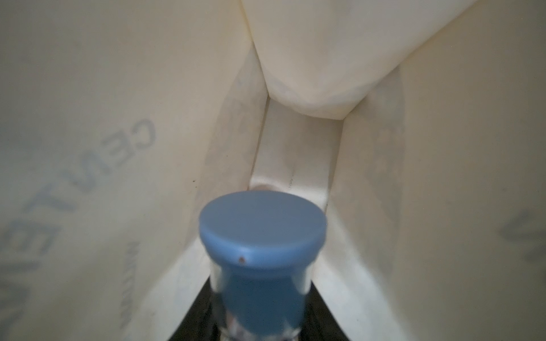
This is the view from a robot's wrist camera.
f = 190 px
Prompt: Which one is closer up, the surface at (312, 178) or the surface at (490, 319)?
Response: the surface at (490, 319)

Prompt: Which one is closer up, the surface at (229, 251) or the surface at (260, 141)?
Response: the surface at (229, 251)

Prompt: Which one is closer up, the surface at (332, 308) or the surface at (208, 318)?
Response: the surface at (208, 318)

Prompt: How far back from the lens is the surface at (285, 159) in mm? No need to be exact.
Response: 192 mm

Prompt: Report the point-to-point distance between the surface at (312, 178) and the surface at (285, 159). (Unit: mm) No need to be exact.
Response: 31 mm

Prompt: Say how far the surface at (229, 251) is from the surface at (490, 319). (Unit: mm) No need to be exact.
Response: 96 mm

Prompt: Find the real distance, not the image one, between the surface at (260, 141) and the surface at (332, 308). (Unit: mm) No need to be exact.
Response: 150 mm

